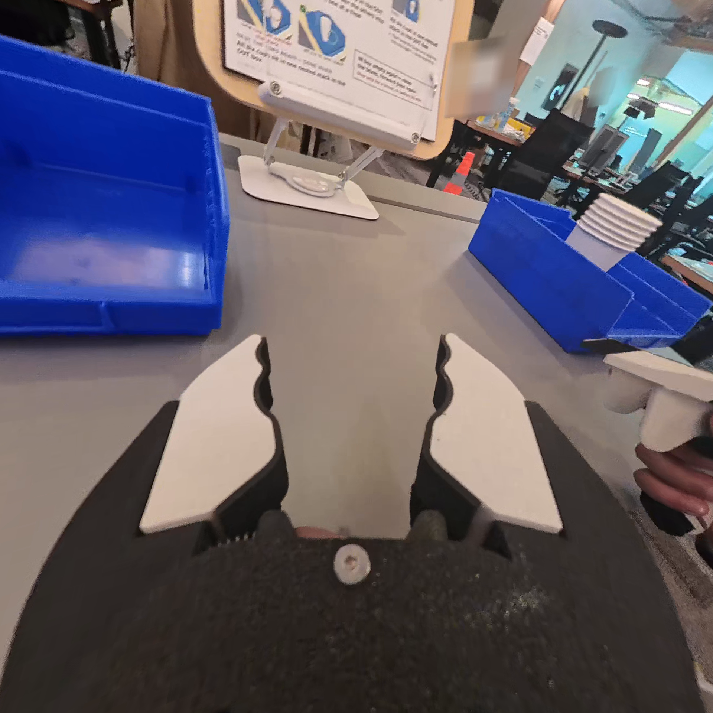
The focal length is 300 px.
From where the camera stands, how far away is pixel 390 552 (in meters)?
0.050

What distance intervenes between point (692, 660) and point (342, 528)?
156 millimetres

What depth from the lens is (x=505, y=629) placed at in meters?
0.042

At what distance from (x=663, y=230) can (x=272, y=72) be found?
2.804 meters

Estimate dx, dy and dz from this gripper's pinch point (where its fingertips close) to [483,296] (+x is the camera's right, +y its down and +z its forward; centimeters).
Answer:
(18.9, -7.9, 30.1)

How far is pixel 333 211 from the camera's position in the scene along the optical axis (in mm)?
478

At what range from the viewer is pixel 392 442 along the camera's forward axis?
227 mm

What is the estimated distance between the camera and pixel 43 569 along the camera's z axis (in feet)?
0.171

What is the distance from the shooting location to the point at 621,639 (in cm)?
4.4

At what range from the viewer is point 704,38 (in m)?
4.654

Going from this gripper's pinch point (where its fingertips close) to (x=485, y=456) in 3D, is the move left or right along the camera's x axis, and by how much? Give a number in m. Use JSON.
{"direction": "right", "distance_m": 0.032}

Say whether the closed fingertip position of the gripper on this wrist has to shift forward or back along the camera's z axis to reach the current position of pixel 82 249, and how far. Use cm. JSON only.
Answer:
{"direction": "forward", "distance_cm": 11.8}

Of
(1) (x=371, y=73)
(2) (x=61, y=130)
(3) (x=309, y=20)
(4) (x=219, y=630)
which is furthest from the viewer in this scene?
(1) (x=371, y=73)

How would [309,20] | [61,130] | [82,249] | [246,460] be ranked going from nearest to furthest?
[246,460] < [82,249] < [61,130] < [309,20]

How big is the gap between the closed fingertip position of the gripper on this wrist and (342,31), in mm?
422

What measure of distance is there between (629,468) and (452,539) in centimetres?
33.1

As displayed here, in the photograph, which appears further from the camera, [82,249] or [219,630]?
[82,249]

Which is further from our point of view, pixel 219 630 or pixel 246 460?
pixel 246 460

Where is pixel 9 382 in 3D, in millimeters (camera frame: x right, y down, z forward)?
(-203, 15, 175)

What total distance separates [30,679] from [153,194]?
1.437 ft

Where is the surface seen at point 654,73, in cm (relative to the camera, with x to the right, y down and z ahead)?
(496.3, -471.6, 498.2)

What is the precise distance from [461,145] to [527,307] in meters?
4.398

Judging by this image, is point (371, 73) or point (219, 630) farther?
point (371, 73)

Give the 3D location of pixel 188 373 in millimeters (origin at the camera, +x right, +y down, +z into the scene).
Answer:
(-120, 12, 214)

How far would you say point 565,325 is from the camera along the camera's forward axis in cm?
40.0

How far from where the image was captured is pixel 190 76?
124.2 cm

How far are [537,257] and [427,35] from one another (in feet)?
1.070
